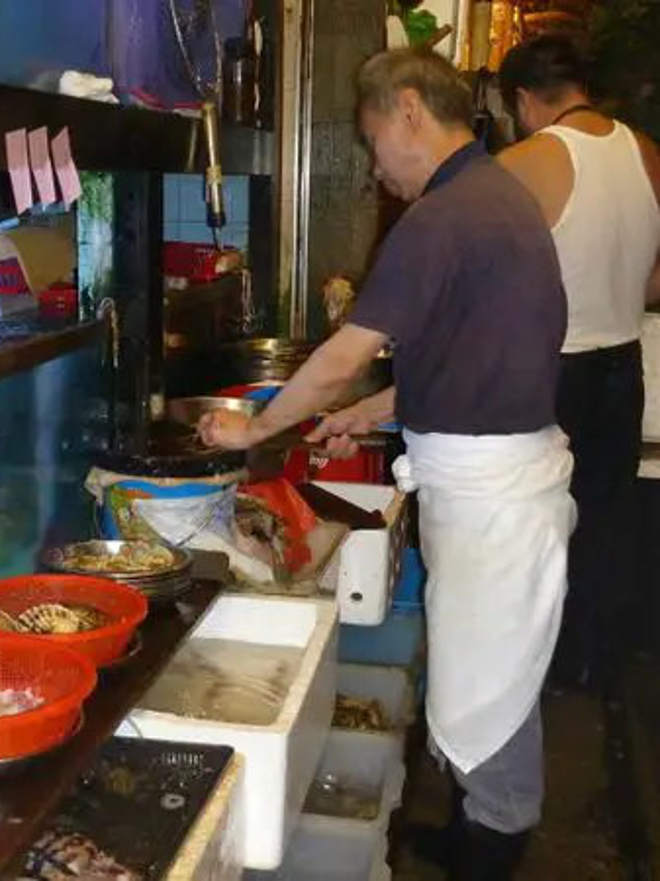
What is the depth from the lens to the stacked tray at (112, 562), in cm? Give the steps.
Opposite edges: (45, 551), (184, 591)
True size parallel to the image plane ≈ 31.4 cm
Apparent size = √((184 - 45)² + (591 - 551)²) = 145 px
Focal length ≈ 1190 px
Distance from the camera = focal length · true size / apparent size = 1190 · 31.4 / 145 = 257.7 cm
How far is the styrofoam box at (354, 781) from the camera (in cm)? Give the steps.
Opposite edges: (349, 730), (349, 834)
True size parallel to the image plane ≈ 27.5 cm
Apparent size = 834 - 730 = 104 px
Distance from the camera = focal length · true size / apparent size = 1190 · 27.5 / 104 = 314.7 cm
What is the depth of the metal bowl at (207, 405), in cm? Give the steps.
Opposite edges: (166, 413), (261, 407)
True size parallel to the image plane ≈ 27.9 cm
Apparent size = √((261 - 166)² + (413 - 407)²) = 95 px
Distance from the camera = focal length · true size / apparent size = 1190 · 27.9 / 95 = 349.5 cm
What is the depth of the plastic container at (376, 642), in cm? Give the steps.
Opposite edges: (339, 636), (423, 640)
True size parallel to the image plane ≈ 27.0 cm
Apparent size = √((423 - 339)² + (640 - 636)²) = 84 px
Distance from the camera = focal length · true size / apparent size = 1190 · 27.0 / 84 = 382.5 cm
